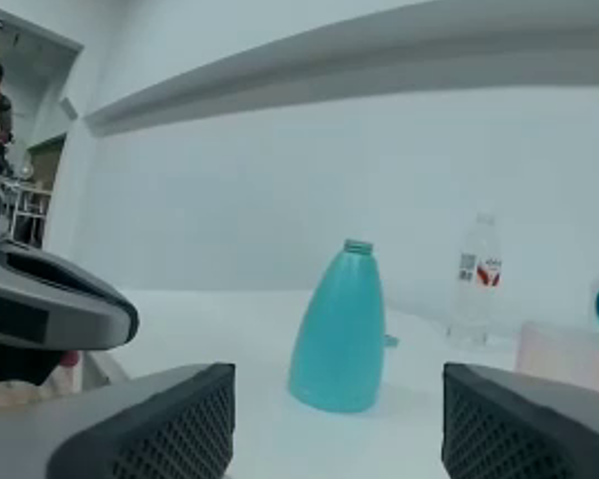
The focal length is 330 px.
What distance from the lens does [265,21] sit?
102.8 centimetres

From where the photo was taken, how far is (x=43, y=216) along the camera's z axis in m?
2.996

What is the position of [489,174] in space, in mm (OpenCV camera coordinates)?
(429, -144, 675)

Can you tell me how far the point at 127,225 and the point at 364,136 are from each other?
1.545m

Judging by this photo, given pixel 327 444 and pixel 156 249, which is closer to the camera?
pixel 327 444

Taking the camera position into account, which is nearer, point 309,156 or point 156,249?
point 309,156

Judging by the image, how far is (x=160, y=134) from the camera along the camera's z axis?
175.2 centimetres

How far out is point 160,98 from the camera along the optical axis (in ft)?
5.654

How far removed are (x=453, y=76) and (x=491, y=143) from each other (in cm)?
21.9

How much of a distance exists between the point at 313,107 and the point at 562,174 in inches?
29.99

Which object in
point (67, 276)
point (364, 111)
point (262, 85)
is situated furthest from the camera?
point (262, 85)

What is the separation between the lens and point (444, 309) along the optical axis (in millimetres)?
714

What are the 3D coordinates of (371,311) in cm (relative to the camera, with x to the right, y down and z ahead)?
(5.9, 6.1, 27.2)

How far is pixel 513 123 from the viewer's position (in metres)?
0.642

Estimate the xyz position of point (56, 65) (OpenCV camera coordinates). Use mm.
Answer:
(-2976, -1983, 3288)

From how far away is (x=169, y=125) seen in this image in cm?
170.0

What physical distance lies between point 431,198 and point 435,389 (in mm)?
538

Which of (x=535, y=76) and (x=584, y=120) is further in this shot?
(x=535, y=76)

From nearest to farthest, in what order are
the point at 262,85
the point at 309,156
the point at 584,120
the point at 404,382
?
the point at 404,382 → the point at 584,120 → the point at 309,156 → the point at 262,85

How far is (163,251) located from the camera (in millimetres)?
1562

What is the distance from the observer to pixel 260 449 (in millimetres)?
200

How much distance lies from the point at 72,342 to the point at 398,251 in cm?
74.1

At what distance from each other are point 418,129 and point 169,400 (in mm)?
866
